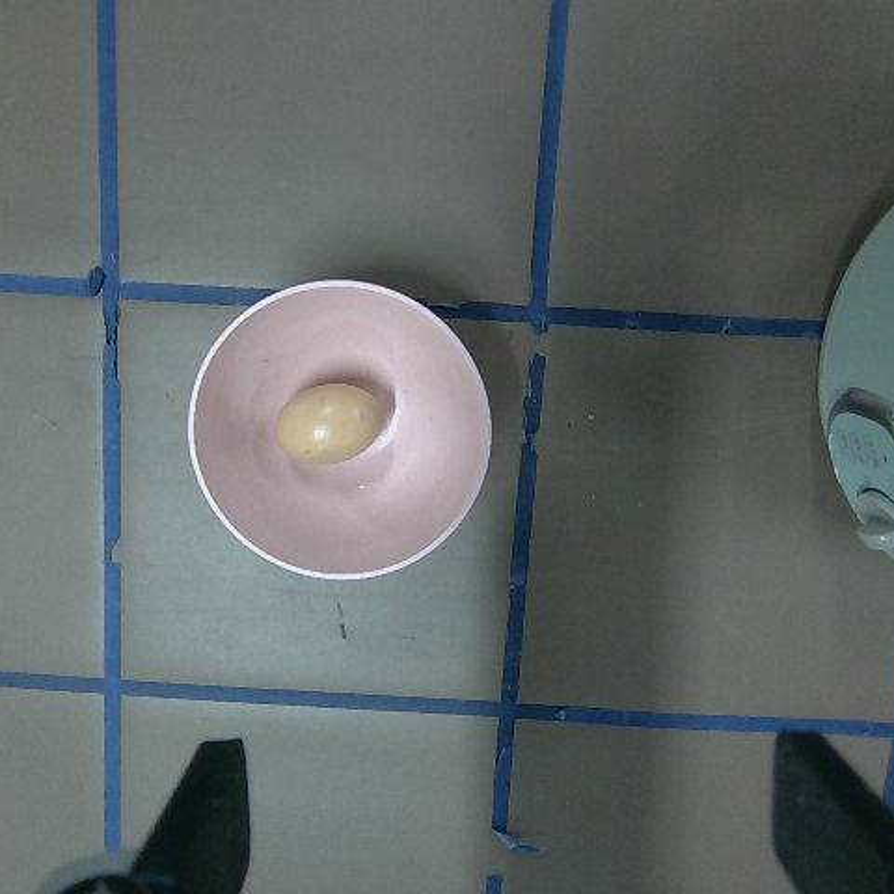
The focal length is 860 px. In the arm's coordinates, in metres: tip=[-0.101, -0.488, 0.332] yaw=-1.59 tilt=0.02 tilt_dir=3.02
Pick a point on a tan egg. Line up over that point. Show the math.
Tan egg: pixel (330, 423)
Where the gripper would land: (466, 490)
Gap right in the picture ≈ -0.071 m
Gap up in the picture ≈ 0.035 m
Picture right, in the arm's axes = (cos(yaw), sin(yaw)) = (cos(-1.59), sin(-1.59)) = (-0.019, -1.000)
Picture up, in the arm's axes = (-sin(yaw), cos(yaw)) = (1.000, -0.019)
Move = gap right * picture right + gap up * picture up = -0.071 * (-0.019, -1.000) + 0.035 * (1.000, -0.019) = (0.036, 0.070) m
New position = tip + move = (-0.101, -0.488) + (0.036, 0.070) = (-0.065, -0.418) m
Distance to move = sqrt(0.036^2 + 0.070^2) = 0.079 m
Lined up before the move (within 0.02 m)? 0.079 >= 0.02, so no
